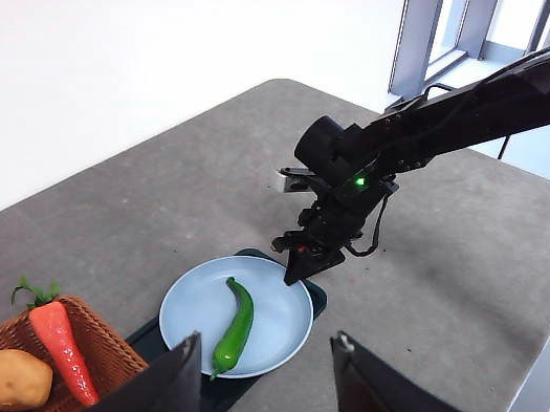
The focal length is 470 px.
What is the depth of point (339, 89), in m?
1.44
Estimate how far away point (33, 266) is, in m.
0.71
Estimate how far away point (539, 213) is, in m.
0.81
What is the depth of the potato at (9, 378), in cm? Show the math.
Actual size ≈ 6.4 cm
Opposite edges: (9, 349), (9, 410)
Size in pixels = 410 - 349 = 61 px
Depth = focal length × actual size / size in pixels = 470 × 6.4 / 61 = 49.3 cm
